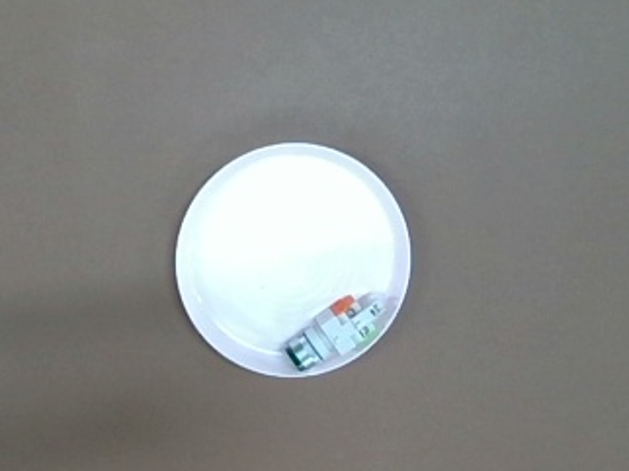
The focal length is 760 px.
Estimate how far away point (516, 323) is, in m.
0.616
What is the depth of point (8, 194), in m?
0.607
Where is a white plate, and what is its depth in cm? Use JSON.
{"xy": [293, 227], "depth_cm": 60.3}
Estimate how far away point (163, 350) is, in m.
0.628
